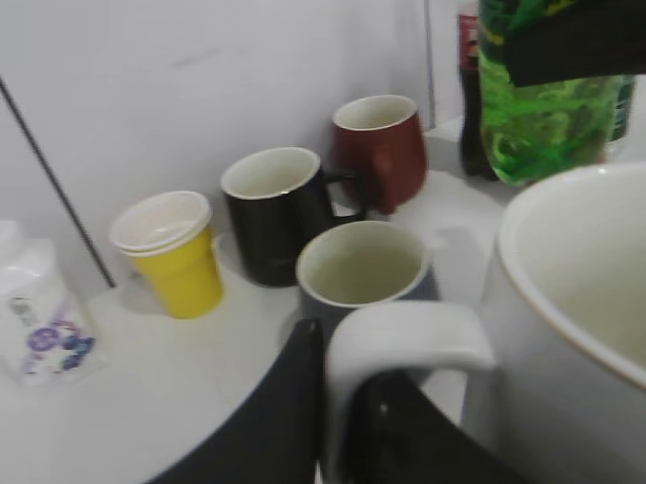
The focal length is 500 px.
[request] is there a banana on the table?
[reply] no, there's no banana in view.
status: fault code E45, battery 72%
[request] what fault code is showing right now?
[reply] E45
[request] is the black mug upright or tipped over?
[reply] upright
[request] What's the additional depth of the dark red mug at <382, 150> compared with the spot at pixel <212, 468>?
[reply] About 380 mm.
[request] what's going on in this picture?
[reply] a gripper is over a white surface with several mugs, some yellow cups, a white container with a purple design and a couple of bottles.
